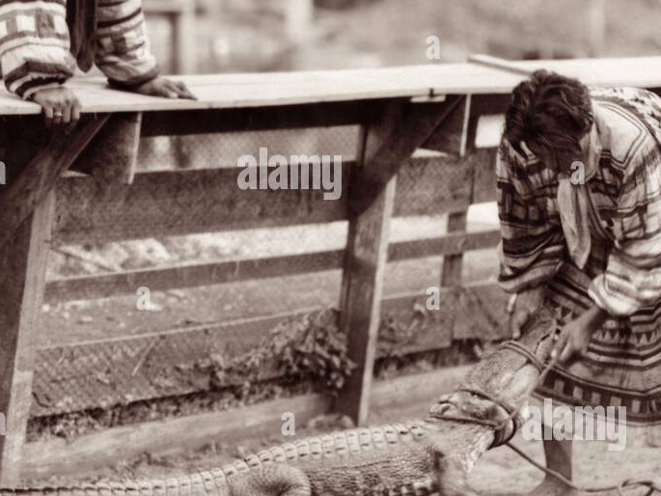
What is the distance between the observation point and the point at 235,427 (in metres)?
5.96

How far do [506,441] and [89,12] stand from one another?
2149 mm

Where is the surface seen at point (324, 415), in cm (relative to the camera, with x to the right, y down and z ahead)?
(-3, 75, 632)

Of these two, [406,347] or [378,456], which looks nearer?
[378,456]

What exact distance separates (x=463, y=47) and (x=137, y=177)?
18083mm

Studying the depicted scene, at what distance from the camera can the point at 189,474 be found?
5474 mm

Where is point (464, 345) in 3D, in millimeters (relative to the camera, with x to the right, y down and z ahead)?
(652, 476, 6916)

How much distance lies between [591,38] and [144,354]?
1849 cm

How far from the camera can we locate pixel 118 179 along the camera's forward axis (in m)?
4.99

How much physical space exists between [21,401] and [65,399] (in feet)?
1.13

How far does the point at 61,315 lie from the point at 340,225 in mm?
2240

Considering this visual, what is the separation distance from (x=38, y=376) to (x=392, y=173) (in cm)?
178

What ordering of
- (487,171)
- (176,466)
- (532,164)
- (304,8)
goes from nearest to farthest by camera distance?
(532,164), (176,466), (487,171), (304,8)

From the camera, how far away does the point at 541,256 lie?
5069 millimetres

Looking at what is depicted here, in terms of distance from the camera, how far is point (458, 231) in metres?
6.81

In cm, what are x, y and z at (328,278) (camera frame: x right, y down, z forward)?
(-1, 16, 743)

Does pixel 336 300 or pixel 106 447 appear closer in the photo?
pixel 106 447

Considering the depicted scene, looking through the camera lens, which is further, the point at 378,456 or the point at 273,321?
the point at 273,321

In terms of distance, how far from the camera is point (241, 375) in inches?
237

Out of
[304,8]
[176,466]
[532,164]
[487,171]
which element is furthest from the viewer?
[304,8]

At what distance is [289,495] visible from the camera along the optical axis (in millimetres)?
4880

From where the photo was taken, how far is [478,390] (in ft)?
16.7

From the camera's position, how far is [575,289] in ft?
16.7
